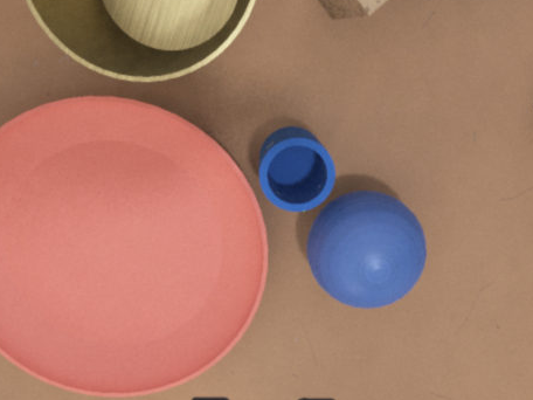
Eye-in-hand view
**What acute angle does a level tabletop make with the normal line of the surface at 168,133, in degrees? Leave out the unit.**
62

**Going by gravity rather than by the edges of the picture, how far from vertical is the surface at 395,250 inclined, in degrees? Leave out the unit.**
66

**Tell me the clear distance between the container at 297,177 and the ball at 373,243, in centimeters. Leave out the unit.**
0.7

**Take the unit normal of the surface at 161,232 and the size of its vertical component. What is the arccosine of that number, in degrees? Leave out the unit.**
0

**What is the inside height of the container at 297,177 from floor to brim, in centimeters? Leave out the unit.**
2.9

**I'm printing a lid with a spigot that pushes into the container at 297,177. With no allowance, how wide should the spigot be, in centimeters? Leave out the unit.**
2.7

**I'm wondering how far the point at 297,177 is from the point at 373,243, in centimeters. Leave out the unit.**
5.8

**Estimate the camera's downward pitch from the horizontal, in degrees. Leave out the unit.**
74

